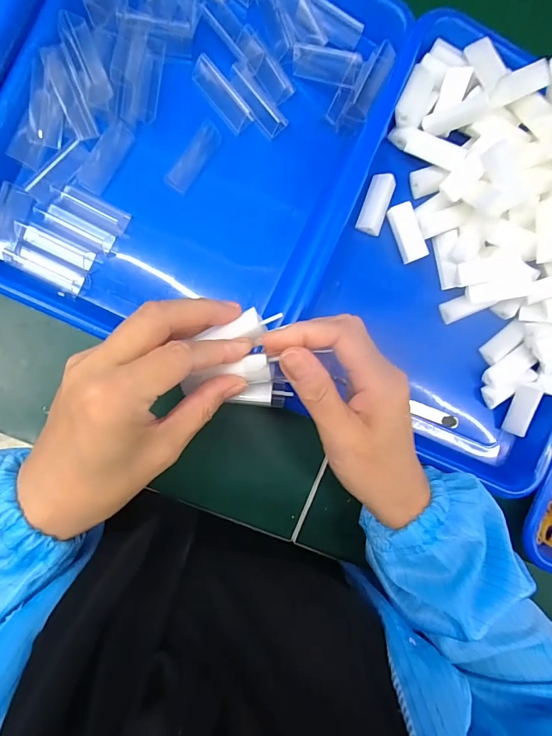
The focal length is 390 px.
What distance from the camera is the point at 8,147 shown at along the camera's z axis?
27.9 cm

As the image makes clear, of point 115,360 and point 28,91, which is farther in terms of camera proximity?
point 28,91

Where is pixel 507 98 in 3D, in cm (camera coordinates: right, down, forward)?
(16.8, -19.6, 28.5)

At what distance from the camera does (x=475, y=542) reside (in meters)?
0.23

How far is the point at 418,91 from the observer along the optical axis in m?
0.31

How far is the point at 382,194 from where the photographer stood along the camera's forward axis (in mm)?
313

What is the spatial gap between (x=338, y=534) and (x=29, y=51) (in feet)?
1.40

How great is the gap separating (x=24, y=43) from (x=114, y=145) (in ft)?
0.26

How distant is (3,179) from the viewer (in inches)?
11.04

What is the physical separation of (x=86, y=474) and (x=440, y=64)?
38.4 centimetres

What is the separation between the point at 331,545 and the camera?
33.0 cm

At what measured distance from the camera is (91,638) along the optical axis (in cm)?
15.7

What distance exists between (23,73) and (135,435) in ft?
0.90

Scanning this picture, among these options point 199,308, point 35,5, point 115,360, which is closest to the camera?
point 115,360

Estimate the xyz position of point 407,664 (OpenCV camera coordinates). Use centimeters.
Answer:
(6.5, 14.7, 19.4)

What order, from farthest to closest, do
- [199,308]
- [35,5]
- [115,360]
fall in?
[35,5]
[199,308]
[115,360]

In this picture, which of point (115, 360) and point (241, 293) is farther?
point (241, 293)

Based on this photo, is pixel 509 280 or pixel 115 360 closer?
pixel 115 360

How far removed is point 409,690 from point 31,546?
0.19m

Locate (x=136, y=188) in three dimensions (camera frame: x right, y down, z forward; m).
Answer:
(-0.108, -0.139, 0.306)

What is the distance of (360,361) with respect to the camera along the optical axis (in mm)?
221

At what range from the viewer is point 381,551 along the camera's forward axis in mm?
253

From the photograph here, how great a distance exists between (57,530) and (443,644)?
0.24 metres
